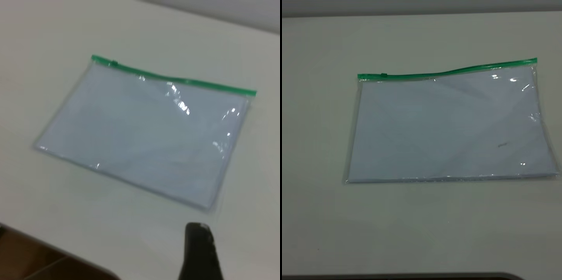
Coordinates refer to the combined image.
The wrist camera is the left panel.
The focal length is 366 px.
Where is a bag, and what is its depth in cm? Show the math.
Pixel: (146, 139)
Edge pixels: (70, 93), (232, 152)
Apparent span = √((232 − 70)² + (152 − 93)²) = 172 px
Real span ≈ 31.0 cm
Distance = focal length × real span / apparent span = 366 × 31.0 / 172 = 66.0 cm
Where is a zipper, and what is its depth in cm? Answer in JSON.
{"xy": [171, 79], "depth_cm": 69.2}
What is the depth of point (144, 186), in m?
0.568
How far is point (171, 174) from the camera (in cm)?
57.9
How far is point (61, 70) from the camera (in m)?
0.717
